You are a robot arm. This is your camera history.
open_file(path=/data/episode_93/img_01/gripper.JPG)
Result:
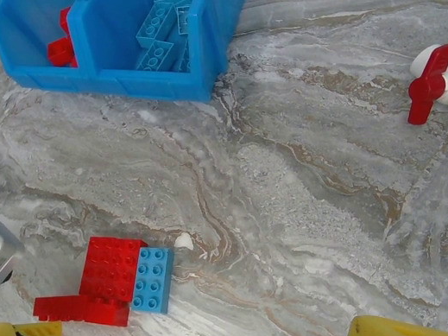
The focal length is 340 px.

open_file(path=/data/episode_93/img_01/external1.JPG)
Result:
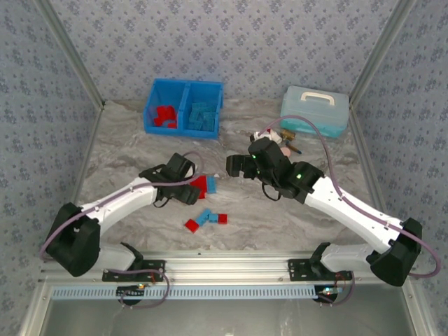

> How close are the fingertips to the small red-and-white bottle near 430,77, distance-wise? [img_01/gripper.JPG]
about 327mm
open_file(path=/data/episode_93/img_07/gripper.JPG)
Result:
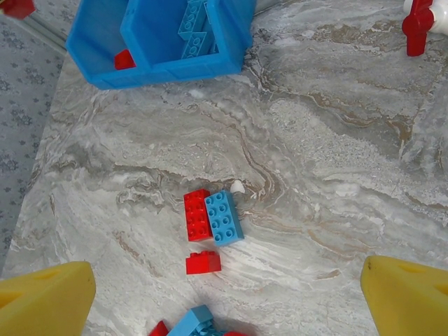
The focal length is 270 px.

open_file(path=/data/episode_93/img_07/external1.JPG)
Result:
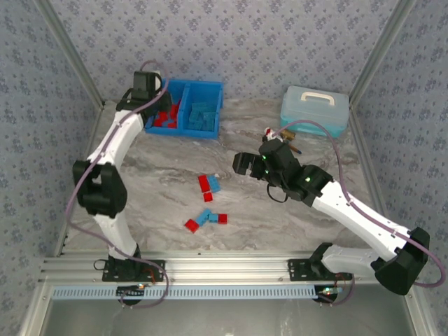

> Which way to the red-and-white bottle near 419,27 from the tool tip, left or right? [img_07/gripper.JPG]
right
